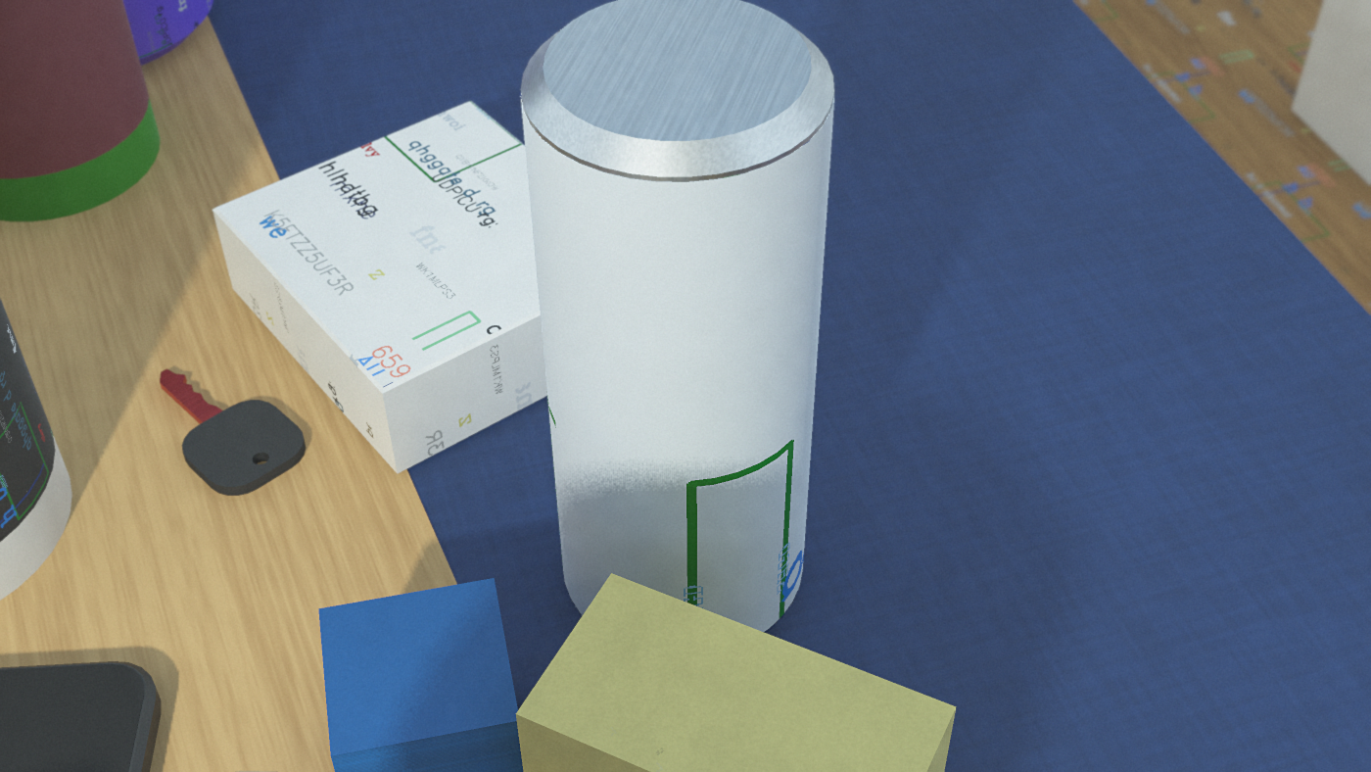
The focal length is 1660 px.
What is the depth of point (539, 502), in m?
0.387
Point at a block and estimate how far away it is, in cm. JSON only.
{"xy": [420, 683], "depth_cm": 30.9}
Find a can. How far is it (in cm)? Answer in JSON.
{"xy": [681, 294], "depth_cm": 27.9}
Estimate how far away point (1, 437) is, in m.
0.350
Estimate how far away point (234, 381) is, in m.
0.417
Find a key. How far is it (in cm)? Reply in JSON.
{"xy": [235, 440], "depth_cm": 39.7}
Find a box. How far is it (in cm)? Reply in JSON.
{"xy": [402, 280], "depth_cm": 40.1}
